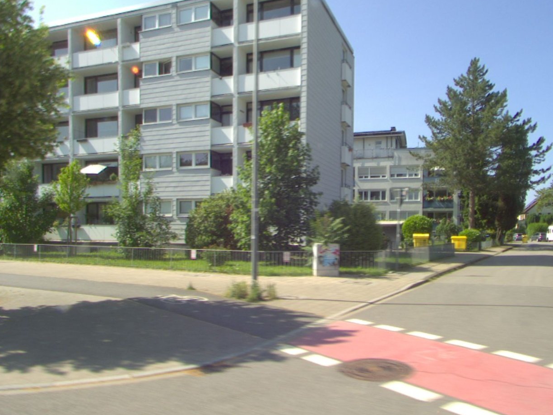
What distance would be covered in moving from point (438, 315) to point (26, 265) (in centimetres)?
1628

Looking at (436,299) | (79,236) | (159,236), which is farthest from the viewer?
(79,236)

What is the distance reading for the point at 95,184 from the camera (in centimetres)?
2862

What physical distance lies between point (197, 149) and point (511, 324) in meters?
21.3

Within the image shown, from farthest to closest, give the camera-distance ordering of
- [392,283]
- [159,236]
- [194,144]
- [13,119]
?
[194,144]
[159,236]
[392,283]
[13,119]

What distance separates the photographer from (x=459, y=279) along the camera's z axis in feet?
47.2

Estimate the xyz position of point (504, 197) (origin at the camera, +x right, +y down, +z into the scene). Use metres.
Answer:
(25.65, -1.05, 49.61)

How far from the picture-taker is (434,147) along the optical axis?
46.8m

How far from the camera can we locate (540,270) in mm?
17661

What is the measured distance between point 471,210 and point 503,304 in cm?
3993

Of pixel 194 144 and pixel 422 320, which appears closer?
pixel 422 320

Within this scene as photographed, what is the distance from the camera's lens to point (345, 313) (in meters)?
8.35

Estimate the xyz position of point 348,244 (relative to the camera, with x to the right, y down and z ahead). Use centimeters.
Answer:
(276, 138, 1690)

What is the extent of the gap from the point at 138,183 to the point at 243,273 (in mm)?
9983

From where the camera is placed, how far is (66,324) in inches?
282

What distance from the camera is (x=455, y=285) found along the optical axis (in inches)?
507

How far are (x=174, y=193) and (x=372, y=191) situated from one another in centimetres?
4024

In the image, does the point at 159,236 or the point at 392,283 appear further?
the point at 159,236

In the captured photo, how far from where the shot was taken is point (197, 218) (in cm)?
2164

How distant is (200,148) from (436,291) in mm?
17499

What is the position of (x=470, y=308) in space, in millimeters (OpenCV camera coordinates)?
(3921, 1955, 8777)

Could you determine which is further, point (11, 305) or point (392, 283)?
point (392, 283)

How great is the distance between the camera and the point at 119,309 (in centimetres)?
849
